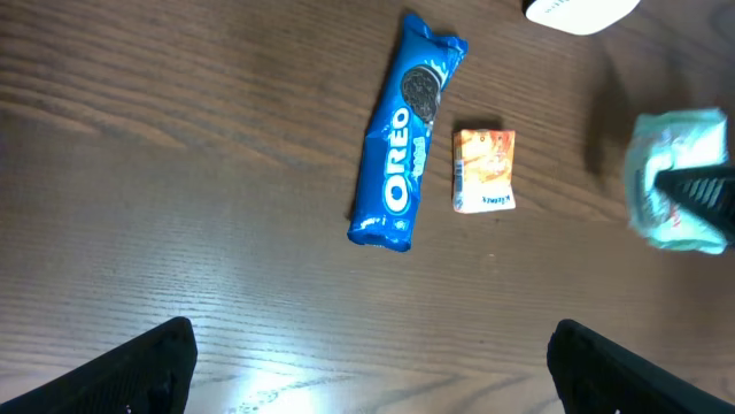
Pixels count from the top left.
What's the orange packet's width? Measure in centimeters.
5.2 cm.
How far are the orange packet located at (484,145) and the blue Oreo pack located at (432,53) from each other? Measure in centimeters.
9.1 cm.
